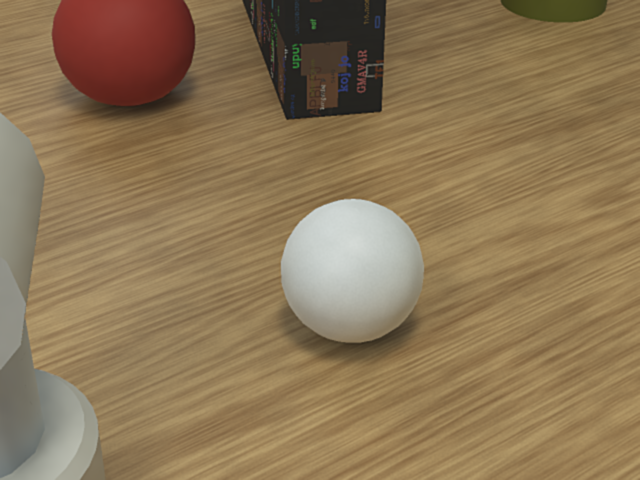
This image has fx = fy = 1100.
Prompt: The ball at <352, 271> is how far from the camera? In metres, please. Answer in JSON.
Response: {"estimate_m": 0.408}

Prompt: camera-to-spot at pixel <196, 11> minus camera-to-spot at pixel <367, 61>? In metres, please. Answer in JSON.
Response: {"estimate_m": 0.144}

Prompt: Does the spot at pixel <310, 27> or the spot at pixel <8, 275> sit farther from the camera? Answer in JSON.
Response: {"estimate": "spot at pixel <310, 27>"}

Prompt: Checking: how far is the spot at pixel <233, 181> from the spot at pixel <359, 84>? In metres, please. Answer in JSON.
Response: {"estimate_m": 0.101}

